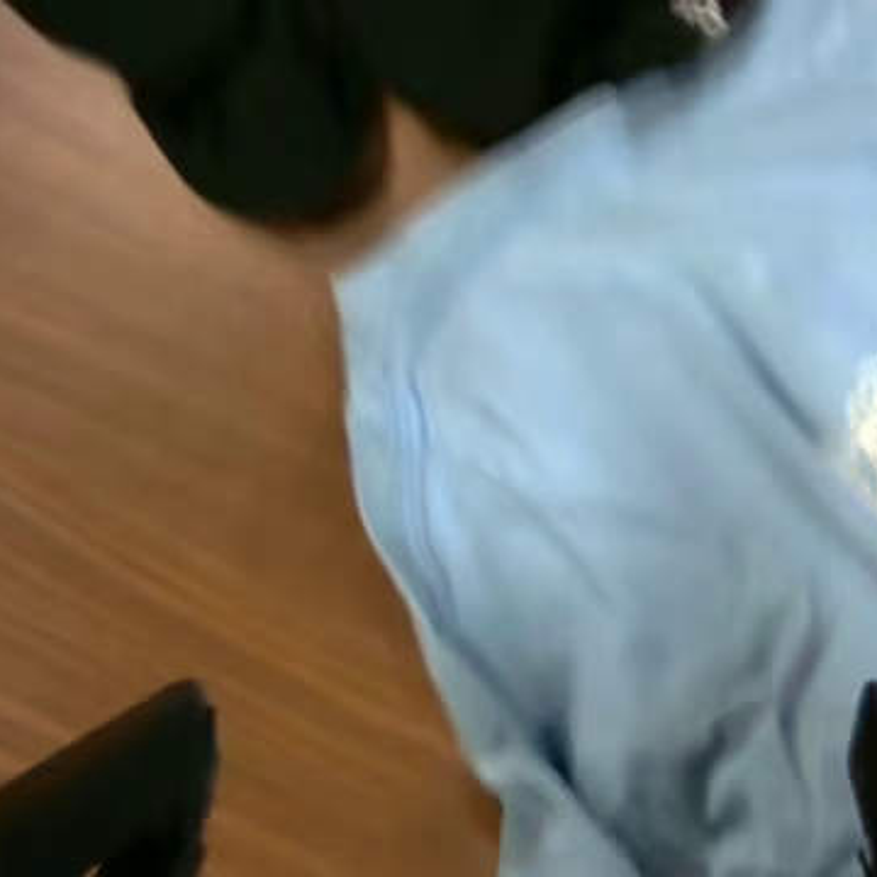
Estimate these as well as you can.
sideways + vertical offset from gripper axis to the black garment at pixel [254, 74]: Left: 68 mm; up: 68 mm.
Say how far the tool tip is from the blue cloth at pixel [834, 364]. 201 mm.
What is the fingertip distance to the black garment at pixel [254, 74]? 166 mm.
